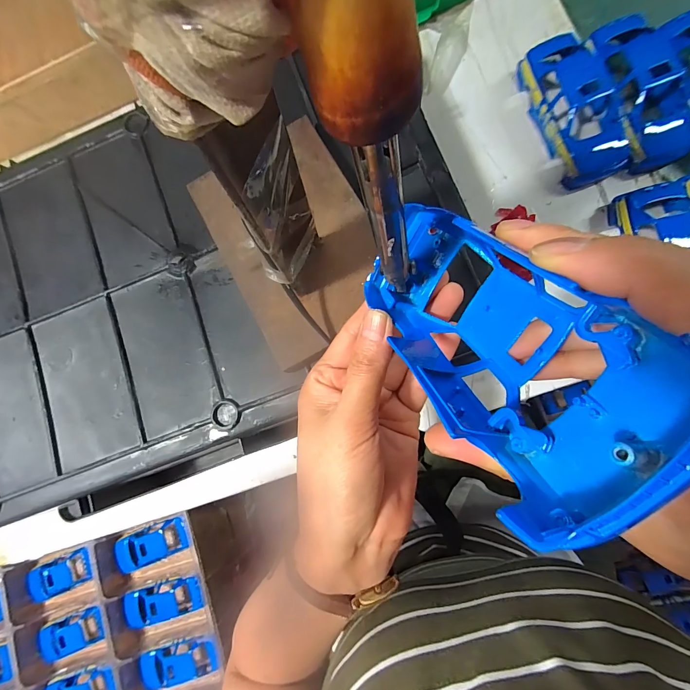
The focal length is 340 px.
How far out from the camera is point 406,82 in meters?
0.064

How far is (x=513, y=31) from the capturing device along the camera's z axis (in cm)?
33.7

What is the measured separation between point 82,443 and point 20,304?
4.87 inches

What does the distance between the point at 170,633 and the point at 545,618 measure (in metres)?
0.533

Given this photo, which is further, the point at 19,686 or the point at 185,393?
the point at 19,686

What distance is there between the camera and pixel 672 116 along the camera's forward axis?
29.3 centimetres

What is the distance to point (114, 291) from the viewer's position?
0.263 m

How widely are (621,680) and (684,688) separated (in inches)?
1.10

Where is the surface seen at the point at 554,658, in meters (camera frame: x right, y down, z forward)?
(0.111, 0.166, 0.181)

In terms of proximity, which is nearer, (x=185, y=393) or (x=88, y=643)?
(x=185, y=393)

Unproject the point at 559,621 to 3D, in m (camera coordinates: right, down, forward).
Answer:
(0.125, 0.161, 0.198)

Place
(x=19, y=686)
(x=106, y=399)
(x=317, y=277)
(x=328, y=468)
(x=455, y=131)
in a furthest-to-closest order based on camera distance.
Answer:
(x=19, y=686) > (x=455, y=131) > (x=106, y=399) > (x=317, y=277) > (x=328, y=468)

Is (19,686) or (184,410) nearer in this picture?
(184,410)

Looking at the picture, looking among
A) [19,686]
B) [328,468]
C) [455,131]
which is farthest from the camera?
[19,686]

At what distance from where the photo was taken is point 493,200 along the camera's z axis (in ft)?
1.058

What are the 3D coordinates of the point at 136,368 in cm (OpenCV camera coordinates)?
(-15.5, 1.7, 25.3)

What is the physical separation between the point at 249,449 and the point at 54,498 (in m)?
0.145

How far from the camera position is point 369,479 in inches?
5.84

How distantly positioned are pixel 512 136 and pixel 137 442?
1.369 ft

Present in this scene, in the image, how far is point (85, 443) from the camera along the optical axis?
0.248 meters

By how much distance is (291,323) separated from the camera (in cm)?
22.7

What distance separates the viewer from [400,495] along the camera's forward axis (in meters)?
0.165

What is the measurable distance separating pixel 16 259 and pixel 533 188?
0.449 meters
